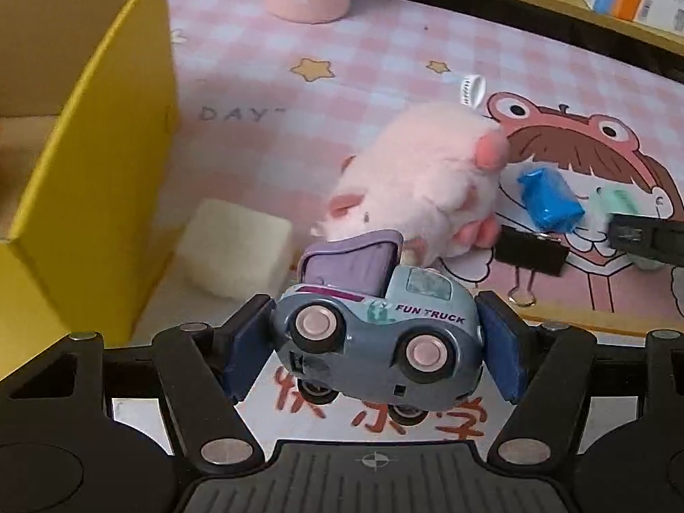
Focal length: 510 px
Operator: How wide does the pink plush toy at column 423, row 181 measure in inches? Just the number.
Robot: 3.1
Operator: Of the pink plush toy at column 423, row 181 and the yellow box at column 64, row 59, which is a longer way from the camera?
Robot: yellow box
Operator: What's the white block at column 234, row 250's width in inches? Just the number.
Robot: 2.2
